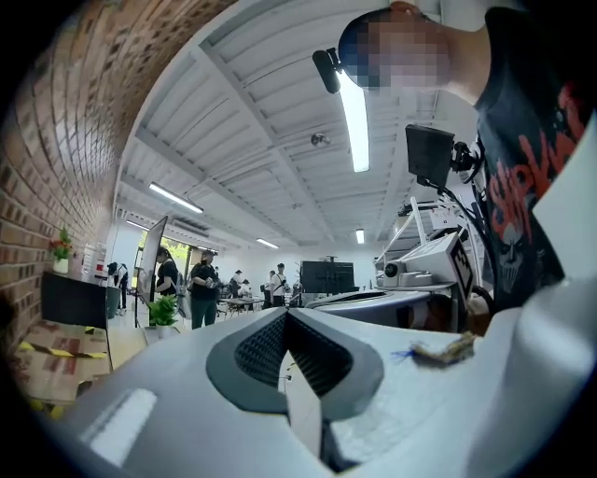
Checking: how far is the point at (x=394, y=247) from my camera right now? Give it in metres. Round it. About 2.4 m.
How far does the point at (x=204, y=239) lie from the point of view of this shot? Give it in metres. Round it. Depth: 4.6 m.
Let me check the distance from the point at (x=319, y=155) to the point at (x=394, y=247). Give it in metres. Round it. Approximately 2.1 m.
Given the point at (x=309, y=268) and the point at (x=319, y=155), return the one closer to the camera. It's the point at (x=319, y=155).
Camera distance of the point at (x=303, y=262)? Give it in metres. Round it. Approximately 3.1 m.
